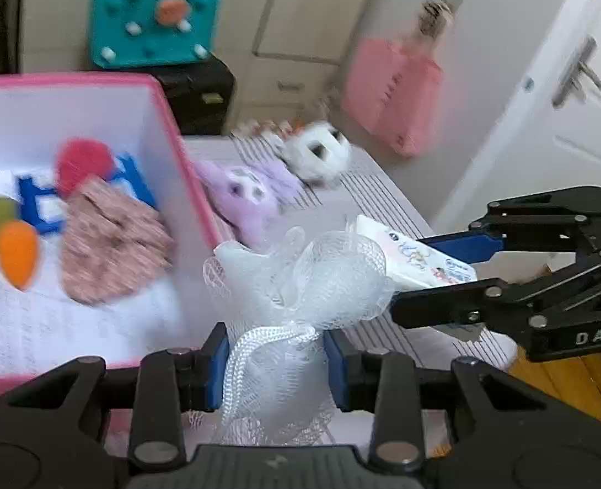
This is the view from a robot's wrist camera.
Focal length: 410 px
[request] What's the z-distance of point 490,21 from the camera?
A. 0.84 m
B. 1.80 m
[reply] A.
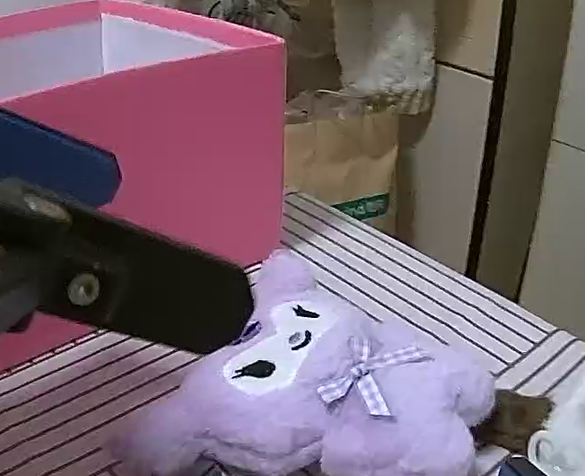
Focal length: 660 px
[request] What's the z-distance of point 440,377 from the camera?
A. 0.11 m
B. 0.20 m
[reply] B.
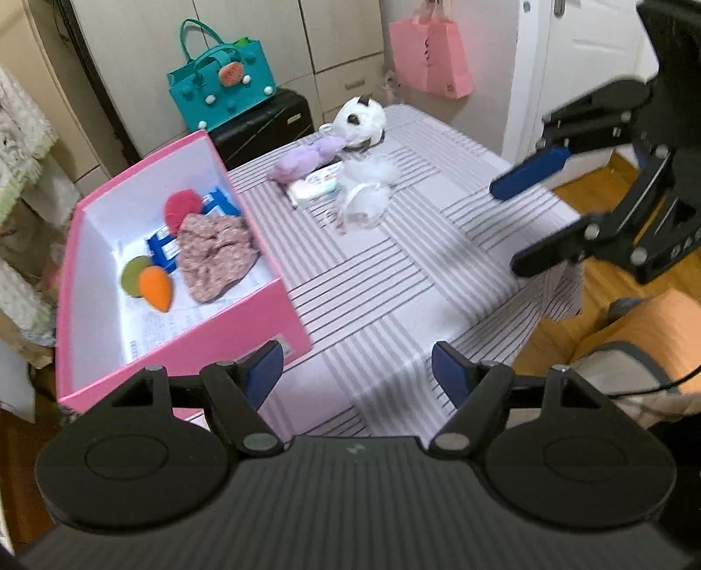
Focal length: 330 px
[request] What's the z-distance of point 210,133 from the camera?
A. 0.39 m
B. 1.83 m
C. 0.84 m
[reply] C.
